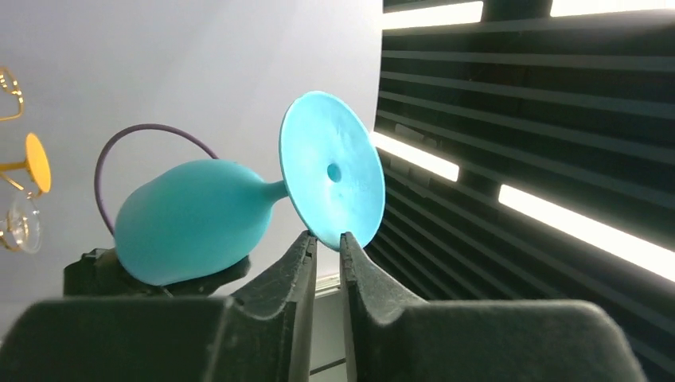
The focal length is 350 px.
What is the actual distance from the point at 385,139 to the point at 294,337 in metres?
2.692

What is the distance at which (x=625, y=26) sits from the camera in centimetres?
146.1

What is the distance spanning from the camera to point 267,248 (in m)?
0.871

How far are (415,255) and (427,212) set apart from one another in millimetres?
415

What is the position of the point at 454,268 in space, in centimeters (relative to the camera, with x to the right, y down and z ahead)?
(89.8, 53.9, 249.4)

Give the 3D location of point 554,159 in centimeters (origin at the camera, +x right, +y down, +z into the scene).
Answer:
(118.9, -18.5, 181.7)

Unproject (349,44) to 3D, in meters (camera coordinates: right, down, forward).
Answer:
(0.037, -0.315, 0.721)

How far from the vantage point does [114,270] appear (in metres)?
0.316

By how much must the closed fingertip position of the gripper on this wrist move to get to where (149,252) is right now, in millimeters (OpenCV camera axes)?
(-116, 20, 73)

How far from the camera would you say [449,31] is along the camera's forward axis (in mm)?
2095

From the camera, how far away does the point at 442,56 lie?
224.6 cm

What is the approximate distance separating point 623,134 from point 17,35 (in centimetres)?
215.1

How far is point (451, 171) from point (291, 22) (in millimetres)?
1793

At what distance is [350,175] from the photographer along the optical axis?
6.85 inches

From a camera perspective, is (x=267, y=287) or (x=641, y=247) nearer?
(x=267, y=287)

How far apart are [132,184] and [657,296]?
213.4 cm

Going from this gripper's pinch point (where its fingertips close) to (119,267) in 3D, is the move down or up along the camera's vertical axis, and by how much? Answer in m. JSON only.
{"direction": "down", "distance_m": 0.049}

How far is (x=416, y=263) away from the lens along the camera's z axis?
9.104ft

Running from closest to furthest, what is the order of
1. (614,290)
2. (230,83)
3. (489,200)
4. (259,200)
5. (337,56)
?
(259,200)
(230,83)
(337,56)
(614,290)
(489,200)

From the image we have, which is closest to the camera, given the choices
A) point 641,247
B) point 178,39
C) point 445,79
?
point 178,39

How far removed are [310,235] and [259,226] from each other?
83 millimetres

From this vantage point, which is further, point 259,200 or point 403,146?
point 403,146

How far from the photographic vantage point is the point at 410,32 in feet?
7.847

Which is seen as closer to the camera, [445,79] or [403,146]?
[445,79]

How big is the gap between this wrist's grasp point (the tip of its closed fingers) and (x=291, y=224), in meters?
0.727

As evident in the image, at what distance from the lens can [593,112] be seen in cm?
167.8

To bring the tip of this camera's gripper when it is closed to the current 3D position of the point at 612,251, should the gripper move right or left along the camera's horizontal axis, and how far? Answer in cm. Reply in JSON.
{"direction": "right", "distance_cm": 124.9}
